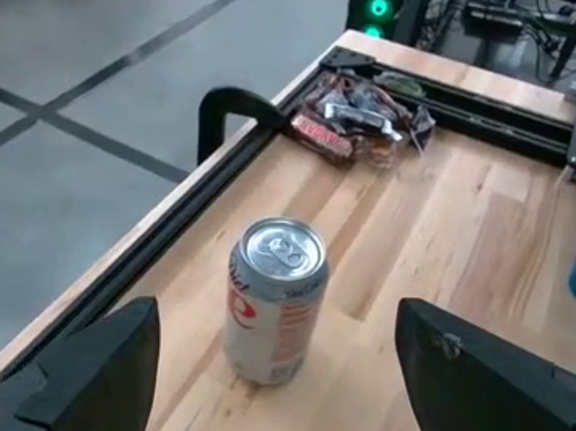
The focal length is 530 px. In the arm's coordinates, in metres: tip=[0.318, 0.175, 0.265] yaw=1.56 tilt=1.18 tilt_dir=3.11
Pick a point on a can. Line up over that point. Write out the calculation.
Can: pixel (277, 259)
Going straight down, the gripper lands: below the image
Gap right in the image ≈ 0.019 m
Gap up in the image ≈ 0.163 m
Image right, in the arm's axes = (cos(yaw), sin(yaw)) = (cos(1.56), sin(1.56)) = (0.011, 1.000)
Image up, in the arm's axes = (-sin(yaw), cos(yaw)) = (-1.000, 0.011)
Move = gap right * image right + gap up * image up = 0.019 * (0.011, 1.000) + 0.163 * (-1.000, 0.011) = (-0.163, 0.021) m
Goal = tip + move = (0.318, 0.175) + (-0.163, 0.021) = (0.155, 0.196) m
Distance to move = sqrt((-0.163)^2 + 0.021^2) = 0.164 m
Lined up before the move (within 0.02 m)? 0.164 >= 0.02, so no
